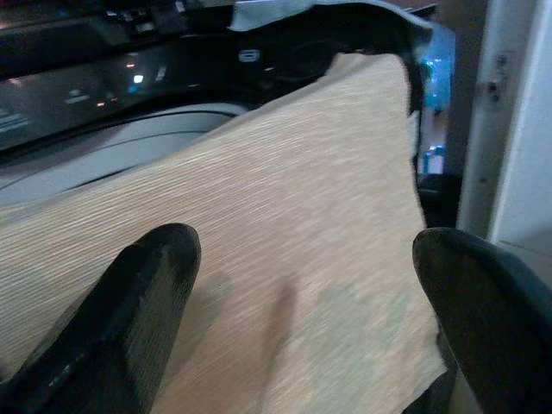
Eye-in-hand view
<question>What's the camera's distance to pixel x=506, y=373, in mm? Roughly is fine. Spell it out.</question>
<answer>sixty-seven millimetres</answer>
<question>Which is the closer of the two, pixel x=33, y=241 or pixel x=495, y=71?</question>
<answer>pixel x=33, y=241</answer>
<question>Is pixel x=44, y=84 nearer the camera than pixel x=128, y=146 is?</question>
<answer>yes</answer>
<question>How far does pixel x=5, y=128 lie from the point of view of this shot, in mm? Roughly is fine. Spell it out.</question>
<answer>four hundred sixty-nine millimetres</answer>
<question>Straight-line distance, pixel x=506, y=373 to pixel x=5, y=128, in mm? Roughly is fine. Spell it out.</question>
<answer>five hundred ninety-three millimetres</answer>
